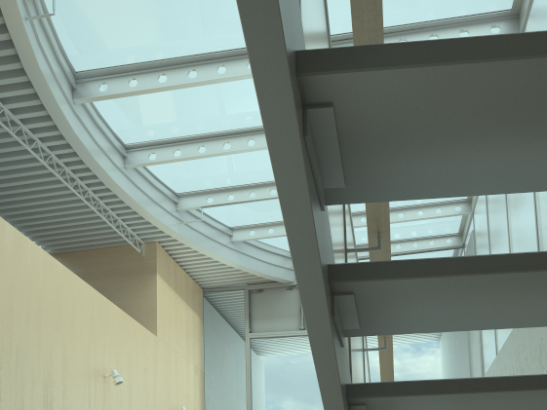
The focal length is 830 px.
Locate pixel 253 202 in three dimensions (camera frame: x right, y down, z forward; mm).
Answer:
(-269, -16, 11989)

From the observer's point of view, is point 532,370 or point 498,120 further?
point 532,370

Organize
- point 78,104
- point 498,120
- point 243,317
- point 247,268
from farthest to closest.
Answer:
point 243,317, point 247,268, point 78,104, point 498,120

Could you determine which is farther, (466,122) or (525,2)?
(525,2)

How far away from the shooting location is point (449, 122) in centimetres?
135

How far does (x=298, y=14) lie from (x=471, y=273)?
1.90 feet

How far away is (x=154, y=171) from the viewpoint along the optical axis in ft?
37.2

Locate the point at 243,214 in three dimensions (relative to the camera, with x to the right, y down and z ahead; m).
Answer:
(-0.46, 0.17, 13.13)

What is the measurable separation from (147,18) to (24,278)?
260 cm

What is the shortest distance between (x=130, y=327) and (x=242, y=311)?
4443 millimetres

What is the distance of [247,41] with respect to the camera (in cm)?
111

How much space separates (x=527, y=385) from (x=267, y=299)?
43.2 feet

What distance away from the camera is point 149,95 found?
9.45 metres

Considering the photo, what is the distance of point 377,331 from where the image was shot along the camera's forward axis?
2004 millimetres

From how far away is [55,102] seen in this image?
8289 mm

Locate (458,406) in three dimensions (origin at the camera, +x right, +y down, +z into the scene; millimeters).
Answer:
(504, 539, 2179)

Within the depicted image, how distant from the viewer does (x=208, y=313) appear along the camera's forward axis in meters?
15.0

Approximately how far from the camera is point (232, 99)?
9685 mm

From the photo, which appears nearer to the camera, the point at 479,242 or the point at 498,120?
the point at 498,120

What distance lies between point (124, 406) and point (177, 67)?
4087mm

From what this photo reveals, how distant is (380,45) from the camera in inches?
48.2

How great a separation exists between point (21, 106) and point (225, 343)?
290 inches

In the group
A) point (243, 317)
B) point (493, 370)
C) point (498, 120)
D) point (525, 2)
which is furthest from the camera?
point (243, 317)
